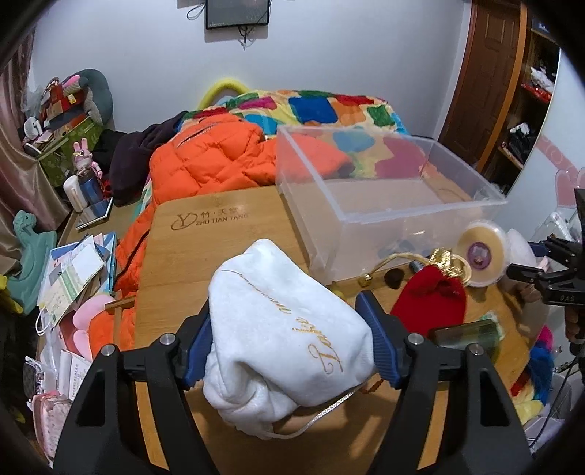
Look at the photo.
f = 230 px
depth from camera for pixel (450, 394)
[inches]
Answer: About 2.0 inches.
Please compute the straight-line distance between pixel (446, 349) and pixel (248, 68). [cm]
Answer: About 168.9 centimeters.
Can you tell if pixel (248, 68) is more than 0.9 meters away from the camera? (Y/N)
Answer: Y.
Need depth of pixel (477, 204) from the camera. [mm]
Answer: About 165 millimeters.
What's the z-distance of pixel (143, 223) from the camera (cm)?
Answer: About 42.2 centimeters.
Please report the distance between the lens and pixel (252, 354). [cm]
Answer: About 6.8 centimeters.
